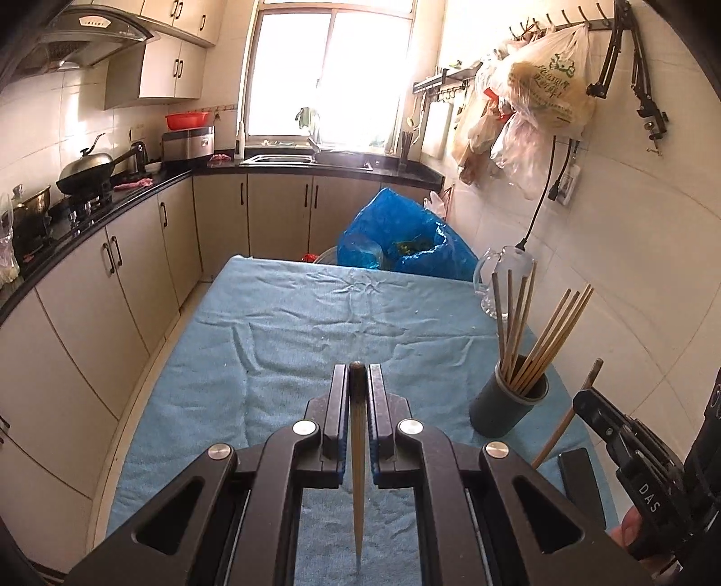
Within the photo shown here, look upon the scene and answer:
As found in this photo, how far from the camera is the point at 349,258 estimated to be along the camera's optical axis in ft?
2.681

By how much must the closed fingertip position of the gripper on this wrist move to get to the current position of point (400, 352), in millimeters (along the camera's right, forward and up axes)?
(72, 321, -49)

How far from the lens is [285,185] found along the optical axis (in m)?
1.375

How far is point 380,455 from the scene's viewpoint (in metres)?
0.073

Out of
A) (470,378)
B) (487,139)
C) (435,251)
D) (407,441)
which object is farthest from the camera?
(487,139)

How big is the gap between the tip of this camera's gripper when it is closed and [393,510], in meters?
0.229

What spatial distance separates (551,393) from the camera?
0.404 m

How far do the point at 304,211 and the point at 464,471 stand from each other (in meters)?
1.550

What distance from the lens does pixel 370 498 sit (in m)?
0.252

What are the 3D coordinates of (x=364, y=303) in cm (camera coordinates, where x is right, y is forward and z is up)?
(1.3, 54.5, -0.3)

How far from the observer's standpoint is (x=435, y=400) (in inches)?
14.91

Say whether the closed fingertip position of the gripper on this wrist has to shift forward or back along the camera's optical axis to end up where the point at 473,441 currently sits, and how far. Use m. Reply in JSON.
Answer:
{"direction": "forward", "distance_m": 0.195}

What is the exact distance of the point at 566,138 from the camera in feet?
1.590

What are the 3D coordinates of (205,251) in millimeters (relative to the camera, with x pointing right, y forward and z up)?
(-985, 1581, 328)

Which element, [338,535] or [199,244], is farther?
[199,244]

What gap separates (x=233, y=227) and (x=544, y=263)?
156.9cm

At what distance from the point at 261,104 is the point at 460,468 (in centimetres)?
227.6

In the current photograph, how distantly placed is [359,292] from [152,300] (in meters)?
1.124

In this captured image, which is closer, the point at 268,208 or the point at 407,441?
the point at 407,441

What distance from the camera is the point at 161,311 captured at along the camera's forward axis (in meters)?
1.171

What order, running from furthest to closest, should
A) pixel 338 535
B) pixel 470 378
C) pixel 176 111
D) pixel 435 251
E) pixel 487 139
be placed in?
pixel 176 111, pixel 487 139, pixel 435 251, pixel 470 378, pixel 338 535

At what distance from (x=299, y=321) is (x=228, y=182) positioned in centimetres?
127.0

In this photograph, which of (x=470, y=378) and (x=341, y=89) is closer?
(x=470, y=378)

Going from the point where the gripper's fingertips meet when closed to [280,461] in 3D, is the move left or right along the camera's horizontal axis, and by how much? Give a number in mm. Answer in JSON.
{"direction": "left", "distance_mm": 21}

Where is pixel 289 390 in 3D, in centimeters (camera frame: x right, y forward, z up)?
(-9.4, 35.9, -12.1)

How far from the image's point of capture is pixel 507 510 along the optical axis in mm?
44

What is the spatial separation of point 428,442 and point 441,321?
48.6 cm
